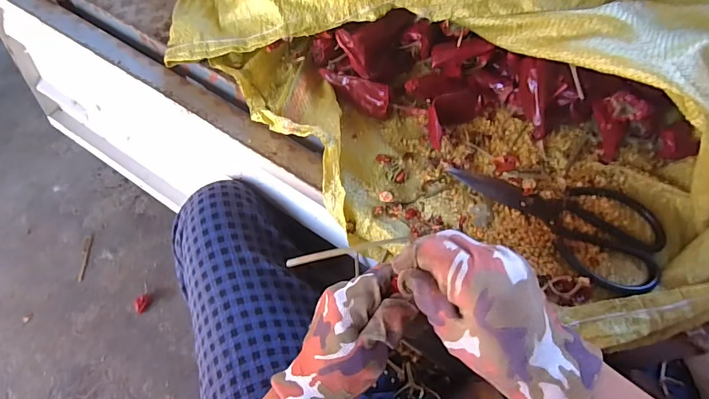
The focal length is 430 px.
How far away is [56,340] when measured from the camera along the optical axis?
2.806 feet

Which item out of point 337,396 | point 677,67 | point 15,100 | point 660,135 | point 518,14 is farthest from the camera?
point 15,100

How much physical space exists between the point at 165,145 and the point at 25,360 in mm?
574

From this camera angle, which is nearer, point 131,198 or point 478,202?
point 478,202

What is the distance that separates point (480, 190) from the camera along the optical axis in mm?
430

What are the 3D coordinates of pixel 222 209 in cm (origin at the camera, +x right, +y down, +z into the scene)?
(-15.0, 1.1, 47.0)

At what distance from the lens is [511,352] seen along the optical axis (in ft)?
0.855

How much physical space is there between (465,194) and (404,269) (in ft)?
0.539

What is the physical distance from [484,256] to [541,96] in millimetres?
234

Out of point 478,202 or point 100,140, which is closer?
point 478,202

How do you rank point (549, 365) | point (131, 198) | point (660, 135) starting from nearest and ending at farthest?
point (549, 365) → point (660, 135) → point (131, 198)

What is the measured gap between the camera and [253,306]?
427mm

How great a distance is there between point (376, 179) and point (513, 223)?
0.440ft

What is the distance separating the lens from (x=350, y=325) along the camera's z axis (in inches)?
11.56

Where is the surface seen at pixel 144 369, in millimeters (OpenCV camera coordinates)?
(-436, 351, 839)

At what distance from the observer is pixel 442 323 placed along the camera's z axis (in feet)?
0.921

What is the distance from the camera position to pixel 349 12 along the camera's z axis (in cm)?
43.1

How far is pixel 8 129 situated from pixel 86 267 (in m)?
0.581

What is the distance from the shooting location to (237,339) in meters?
0.414

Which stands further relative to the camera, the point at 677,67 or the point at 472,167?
the point at 472,167

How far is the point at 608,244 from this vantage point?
1.392 ft

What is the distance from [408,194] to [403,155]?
0.146 feet

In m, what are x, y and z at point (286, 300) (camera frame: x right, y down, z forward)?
(-0.073, 0.107, 0.446)
